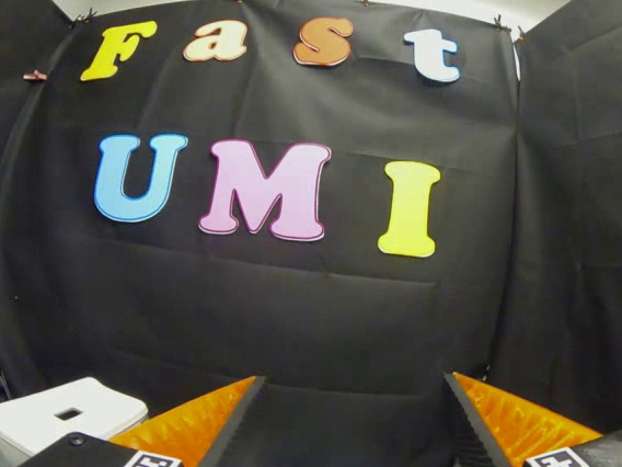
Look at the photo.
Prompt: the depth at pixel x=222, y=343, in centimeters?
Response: 93.3 centimeters

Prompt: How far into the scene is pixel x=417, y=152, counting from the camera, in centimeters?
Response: 100.9 centimeters

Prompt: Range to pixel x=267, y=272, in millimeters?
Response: 961 millimeters

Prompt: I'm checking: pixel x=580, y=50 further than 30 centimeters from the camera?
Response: yes

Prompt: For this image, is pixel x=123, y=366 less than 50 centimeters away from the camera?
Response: no

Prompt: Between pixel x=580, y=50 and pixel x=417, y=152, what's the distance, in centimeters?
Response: 66.3 centimeters

